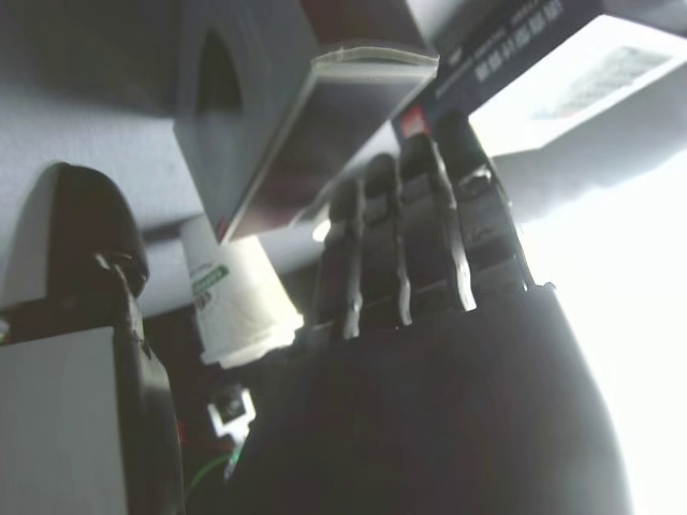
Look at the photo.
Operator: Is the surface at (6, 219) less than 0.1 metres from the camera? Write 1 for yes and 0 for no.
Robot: 0
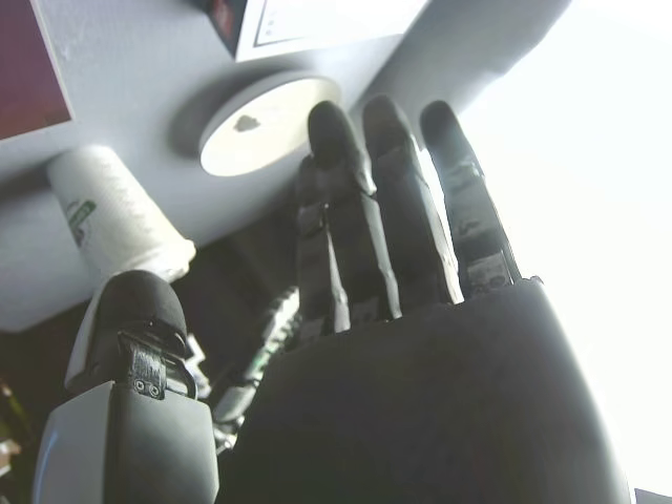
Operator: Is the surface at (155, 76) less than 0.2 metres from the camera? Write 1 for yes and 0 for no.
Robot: 0
